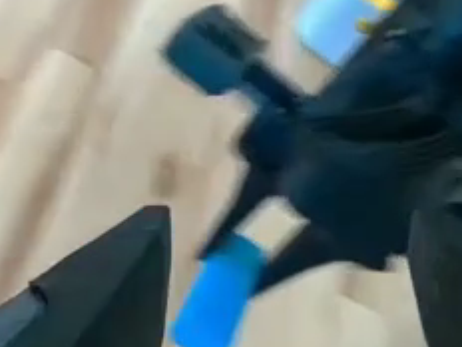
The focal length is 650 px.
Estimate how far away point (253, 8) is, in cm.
61.5
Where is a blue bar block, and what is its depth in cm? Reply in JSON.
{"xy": [206, 330], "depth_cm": 30.2}
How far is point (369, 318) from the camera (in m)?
0.486
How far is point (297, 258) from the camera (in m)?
0.317
